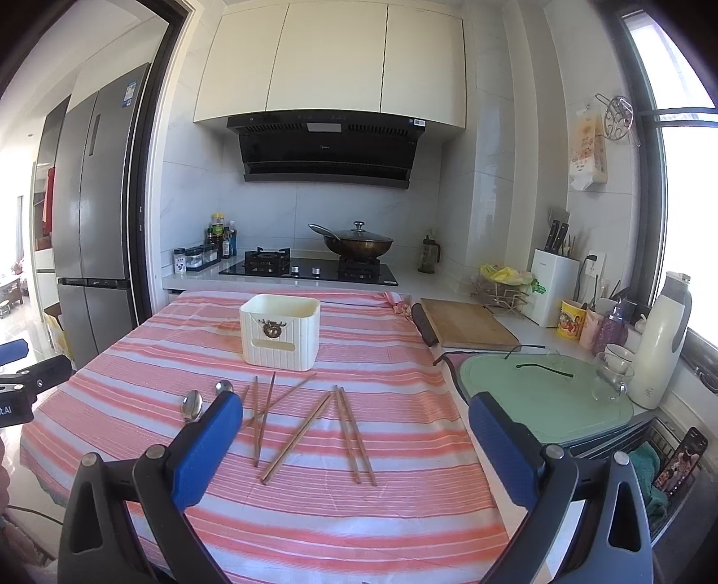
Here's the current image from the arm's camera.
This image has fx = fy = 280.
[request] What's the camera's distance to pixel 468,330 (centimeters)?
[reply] 65.9 centimeters.
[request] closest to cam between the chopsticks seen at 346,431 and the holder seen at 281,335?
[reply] The chopsticks.
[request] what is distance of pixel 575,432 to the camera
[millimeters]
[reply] 303 millimeters.
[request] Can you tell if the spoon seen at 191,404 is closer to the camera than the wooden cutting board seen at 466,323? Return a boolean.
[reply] True
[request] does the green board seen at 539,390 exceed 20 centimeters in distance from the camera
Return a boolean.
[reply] True
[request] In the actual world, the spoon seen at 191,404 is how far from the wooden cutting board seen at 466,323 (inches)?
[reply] 26.4 inches.
